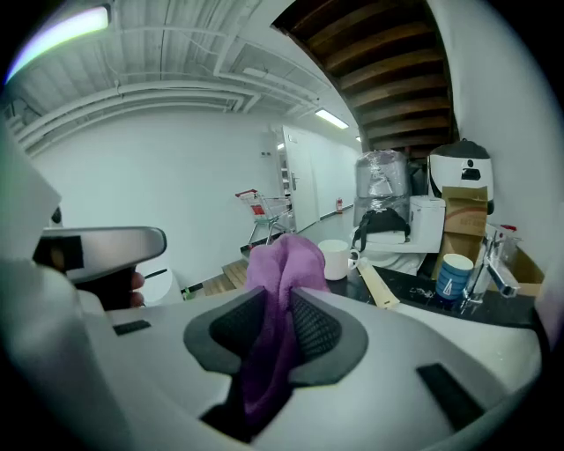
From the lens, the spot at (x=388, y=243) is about 74 cm away.
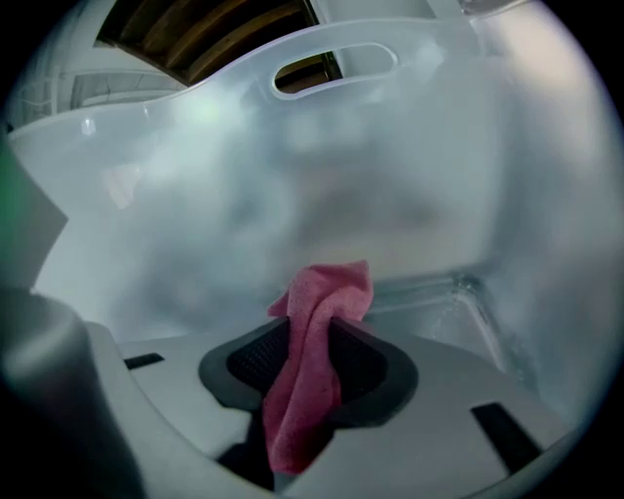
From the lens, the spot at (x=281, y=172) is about 30 cm away.
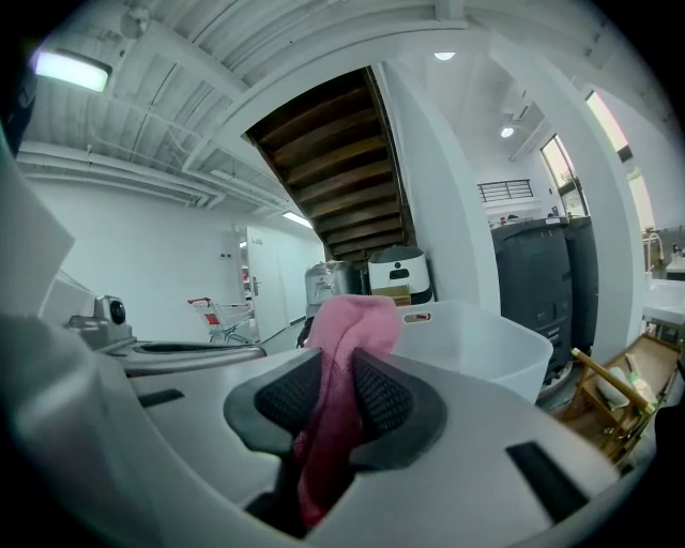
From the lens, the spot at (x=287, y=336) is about 271 cm away.
